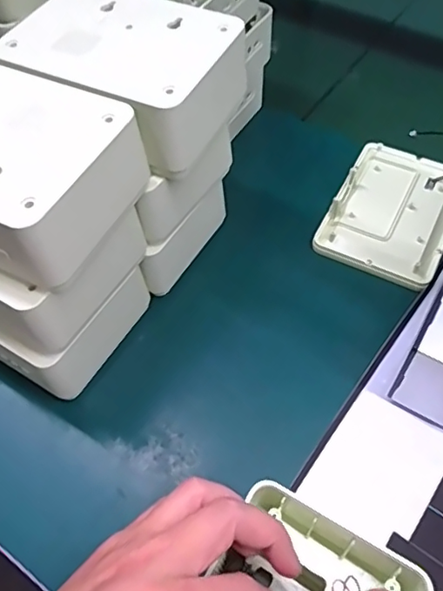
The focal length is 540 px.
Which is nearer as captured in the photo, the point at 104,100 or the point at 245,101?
the point at 104,100

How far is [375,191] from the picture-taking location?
0.46 metres

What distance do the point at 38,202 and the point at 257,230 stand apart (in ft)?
0.73

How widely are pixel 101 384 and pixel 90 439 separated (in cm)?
4.1

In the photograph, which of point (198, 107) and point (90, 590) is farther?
point (198, 107)

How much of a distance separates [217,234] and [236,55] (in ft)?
0.53

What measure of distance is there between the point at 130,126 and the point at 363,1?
2.096 ft

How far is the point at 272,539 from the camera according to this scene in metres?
0.27

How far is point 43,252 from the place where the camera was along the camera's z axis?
27.4 cm

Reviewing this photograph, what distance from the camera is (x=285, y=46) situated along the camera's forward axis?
86.0 cm

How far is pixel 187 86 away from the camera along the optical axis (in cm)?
31.1

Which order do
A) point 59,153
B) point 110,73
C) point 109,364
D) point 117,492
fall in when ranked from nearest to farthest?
point 59,153
point 110,73
point 117,492
point 109,364

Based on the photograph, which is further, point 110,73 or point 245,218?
point 245,218

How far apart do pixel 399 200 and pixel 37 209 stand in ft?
1.02

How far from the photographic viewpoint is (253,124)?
545 mm

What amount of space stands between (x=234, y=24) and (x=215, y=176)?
108mm

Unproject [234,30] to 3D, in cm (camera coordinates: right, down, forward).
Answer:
(0.8, -17.2, 34.3)

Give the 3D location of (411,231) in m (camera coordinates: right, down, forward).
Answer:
(0.156, -0.053, 0.438)

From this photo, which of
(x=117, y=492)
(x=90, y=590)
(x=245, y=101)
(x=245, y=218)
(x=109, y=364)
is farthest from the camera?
(x=245, y=101)

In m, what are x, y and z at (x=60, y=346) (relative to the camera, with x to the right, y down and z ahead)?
(-0.100, 0.032, 0.339)

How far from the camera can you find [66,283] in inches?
11.86

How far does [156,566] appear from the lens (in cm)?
24.6

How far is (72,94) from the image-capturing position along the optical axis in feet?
1.01
